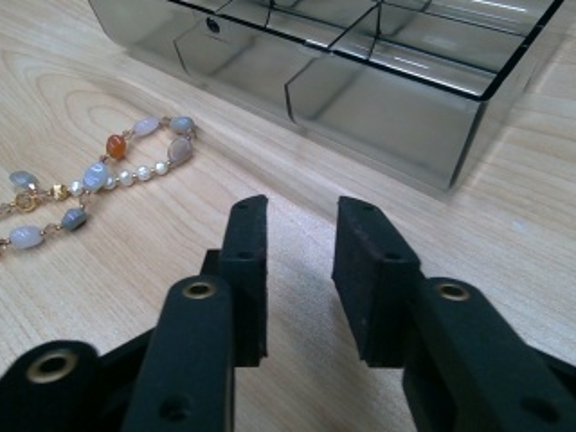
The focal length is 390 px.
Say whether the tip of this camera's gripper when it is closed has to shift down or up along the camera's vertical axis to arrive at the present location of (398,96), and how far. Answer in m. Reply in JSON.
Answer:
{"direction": "up", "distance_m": 0.040}

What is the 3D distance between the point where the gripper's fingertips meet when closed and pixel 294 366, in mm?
33

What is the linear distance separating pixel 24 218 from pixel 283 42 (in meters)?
0.118

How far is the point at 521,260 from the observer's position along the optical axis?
11.6 cm

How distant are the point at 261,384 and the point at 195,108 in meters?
0.120

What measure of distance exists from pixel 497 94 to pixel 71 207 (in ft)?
0.477

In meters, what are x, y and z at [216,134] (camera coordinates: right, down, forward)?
(-0.030, -0.034, 0.161)

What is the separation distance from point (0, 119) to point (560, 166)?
0.787 ft

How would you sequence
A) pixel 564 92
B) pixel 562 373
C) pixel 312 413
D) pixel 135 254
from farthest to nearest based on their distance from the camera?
1. pixel 564 92
2. pixel 135 254
3. pixel 312 413
4. pixel 562 373

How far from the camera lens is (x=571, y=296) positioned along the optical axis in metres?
0.109

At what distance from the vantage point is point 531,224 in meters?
0.122

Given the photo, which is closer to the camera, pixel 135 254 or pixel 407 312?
pixel 407 312

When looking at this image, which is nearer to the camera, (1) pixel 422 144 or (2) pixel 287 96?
(1) pixel 422 144

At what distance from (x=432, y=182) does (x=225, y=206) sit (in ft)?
0.227

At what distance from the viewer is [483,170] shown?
136mm

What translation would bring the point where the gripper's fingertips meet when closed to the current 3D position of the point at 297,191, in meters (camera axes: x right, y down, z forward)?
(0.000, -0.017, 0.026)

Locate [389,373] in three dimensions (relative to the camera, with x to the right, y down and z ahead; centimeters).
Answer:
(2.6, 4.0, 10.1)

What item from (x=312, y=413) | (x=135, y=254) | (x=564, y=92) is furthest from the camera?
(x=564, y=92)

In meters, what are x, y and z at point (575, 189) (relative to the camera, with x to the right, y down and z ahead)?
(0.091, -0.008, 0.128)

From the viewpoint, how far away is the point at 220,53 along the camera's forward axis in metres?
0.142

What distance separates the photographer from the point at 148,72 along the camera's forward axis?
7.59 inches

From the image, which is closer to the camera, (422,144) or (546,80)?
(422,144)

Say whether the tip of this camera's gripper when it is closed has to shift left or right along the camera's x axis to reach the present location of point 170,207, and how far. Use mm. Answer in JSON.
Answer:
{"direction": "left", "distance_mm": 46}

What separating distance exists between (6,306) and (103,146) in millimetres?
74

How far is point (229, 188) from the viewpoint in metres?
0.143

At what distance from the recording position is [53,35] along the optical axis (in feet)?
0.749

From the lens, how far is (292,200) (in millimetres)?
137
